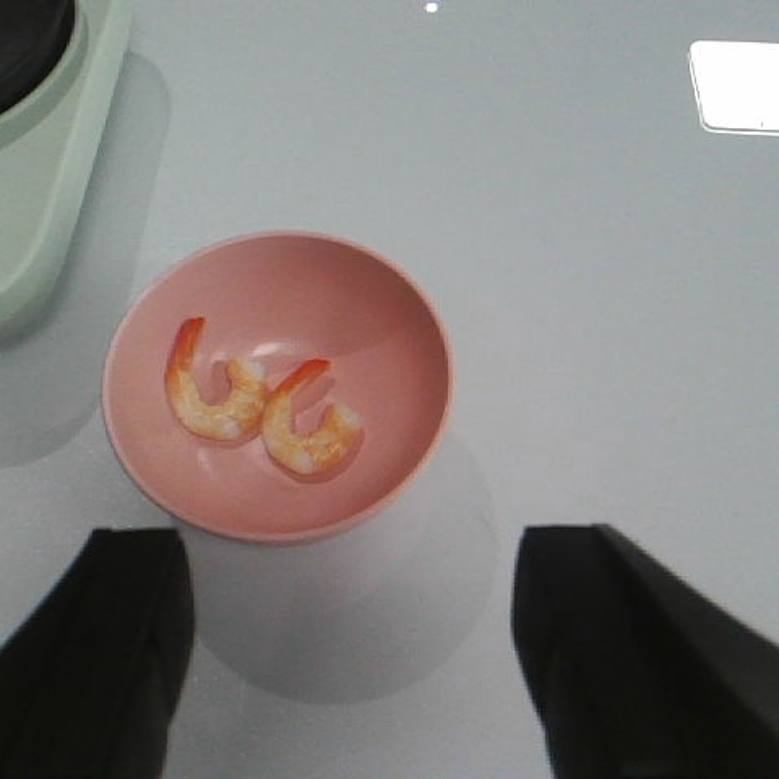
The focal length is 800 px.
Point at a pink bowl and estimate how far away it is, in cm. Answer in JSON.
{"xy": [283, 299], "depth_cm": 35.3}
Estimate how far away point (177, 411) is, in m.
0.342
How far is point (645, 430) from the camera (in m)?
0.356
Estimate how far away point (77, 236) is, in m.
0.416
